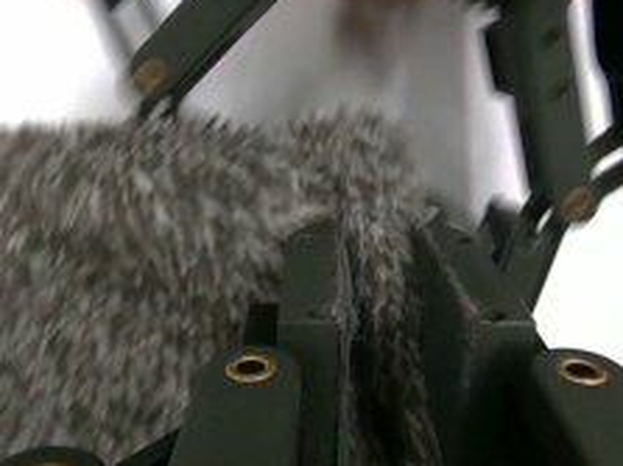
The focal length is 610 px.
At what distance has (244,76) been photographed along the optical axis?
17.7cm

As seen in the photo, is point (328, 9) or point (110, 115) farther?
point (328, 9)

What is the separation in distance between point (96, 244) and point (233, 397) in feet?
0.167

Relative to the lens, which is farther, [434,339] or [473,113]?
[473,113]

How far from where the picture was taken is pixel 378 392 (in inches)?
3.60

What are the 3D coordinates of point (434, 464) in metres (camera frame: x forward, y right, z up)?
(0.087, 0.018, -0.034)

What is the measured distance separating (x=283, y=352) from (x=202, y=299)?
3.1 centimetres

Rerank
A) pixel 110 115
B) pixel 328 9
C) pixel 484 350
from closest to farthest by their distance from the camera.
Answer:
1. pixel 484 350
2. pixel 110 115
3. pixel 328 9

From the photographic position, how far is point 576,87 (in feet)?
0.378

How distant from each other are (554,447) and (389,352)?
3.5 cm

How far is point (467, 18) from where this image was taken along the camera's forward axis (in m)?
0.198

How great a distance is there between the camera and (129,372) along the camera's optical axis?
0.322 feet

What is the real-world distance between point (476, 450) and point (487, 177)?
11.2cm

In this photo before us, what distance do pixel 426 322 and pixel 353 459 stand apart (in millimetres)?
23

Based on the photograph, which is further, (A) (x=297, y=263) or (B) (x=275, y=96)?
(B) (x=275, y=96)

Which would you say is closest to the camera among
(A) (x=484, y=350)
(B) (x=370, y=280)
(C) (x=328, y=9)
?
(A) (x=484, y=350)

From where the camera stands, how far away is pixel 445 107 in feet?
0.597

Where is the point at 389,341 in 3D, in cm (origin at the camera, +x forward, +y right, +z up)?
(9.3, 1.2, -1.7)

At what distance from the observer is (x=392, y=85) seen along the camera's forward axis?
0.182 meters

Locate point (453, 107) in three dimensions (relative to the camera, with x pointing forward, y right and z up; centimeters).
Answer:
(18.3, 4.3, 3.8)

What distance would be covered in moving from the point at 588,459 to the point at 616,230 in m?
0.138

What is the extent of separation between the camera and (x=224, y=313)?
9.7cm

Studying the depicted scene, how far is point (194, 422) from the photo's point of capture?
60 millimetres
